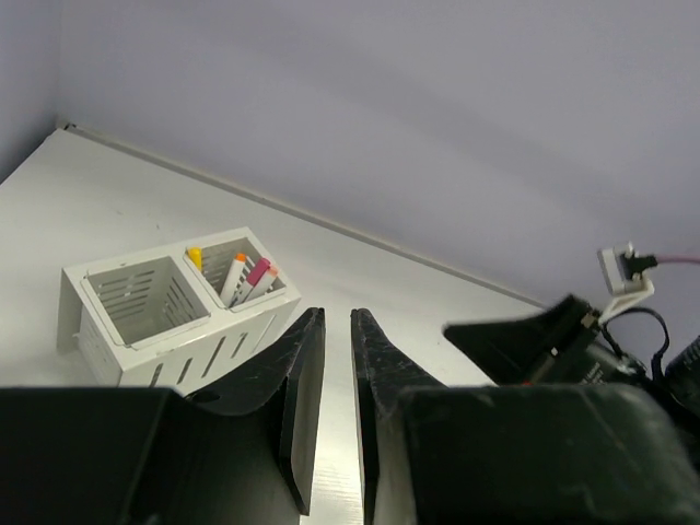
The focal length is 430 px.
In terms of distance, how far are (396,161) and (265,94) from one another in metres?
0.24

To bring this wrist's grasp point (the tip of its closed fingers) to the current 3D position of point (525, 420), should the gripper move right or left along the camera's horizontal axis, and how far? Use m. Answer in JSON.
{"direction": "right", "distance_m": 0.019}

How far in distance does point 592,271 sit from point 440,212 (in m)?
0.40

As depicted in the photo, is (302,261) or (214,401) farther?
(302,261)

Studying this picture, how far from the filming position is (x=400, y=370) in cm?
8.9

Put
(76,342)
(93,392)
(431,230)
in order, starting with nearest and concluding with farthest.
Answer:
(93,392)
(76,342)
(431,230)

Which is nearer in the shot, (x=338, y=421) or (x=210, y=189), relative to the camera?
(x=338, y=421)

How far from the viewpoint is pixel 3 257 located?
1.484ft

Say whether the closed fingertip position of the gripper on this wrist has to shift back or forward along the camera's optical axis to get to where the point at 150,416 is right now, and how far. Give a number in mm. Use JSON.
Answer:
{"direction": "back", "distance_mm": 116}

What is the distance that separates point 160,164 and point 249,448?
29.26 inches

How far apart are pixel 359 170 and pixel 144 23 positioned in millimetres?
378

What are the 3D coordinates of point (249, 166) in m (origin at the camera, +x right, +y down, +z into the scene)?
(-0.177, -0.175, 0.735)

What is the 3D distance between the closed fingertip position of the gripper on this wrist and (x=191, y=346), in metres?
0.26

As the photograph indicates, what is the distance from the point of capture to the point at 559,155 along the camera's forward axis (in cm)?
74.6

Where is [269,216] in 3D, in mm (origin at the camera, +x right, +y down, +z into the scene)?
(-141, -89, 723)

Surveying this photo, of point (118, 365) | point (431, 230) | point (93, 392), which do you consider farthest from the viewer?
point (431, 230)

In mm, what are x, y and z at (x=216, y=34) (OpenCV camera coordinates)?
(-192, -328, 593)

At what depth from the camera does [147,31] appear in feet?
1.92

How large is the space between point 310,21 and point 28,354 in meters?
0.53

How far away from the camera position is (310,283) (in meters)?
0.66

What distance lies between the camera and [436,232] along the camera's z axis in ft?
2.80

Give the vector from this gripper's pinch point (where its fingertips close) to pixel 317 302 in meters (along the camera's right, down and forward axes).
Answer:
(-0.047, 0.034, 0.489)

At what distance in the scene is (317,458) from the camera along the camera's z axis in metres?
0.47

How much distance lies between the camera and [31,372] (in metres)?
0.39

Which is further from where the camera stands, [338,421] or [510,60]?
[510,60]

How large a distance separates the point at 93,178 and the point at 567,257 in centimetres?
89.0

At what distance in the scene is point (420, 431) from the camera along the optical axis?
3.2cm
